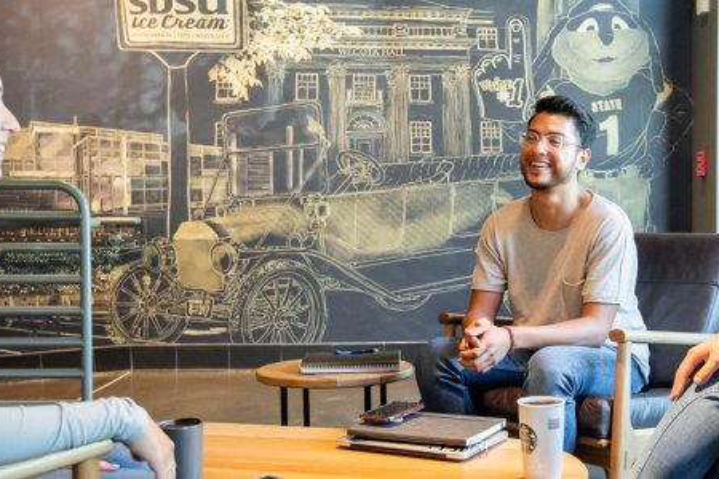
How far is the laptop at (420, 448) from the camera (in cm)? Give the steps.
Endpoints: (337, 445), (508, 438)
Actual size ≈ 33.6 cm
Size in pixels = √((508 − 337)² + (445 − 438)²) = 171 px
Focal length ≈ 1000 px
Depth = focal length × actual size / size in pixels = 1000 × 33.6 / 171 = 196.5 cm
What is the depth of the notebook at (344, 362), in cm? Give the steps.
Endpoints: (299, 363), (401, 362)
Actual size ≈ 31.3 cm
Size in pixels = √((401 − 299)² + (363 − 362)²) = 102 px
Depth = focal length × actual size / size in pixels = 1000 × 31.3 / 102 = 306.9 cm
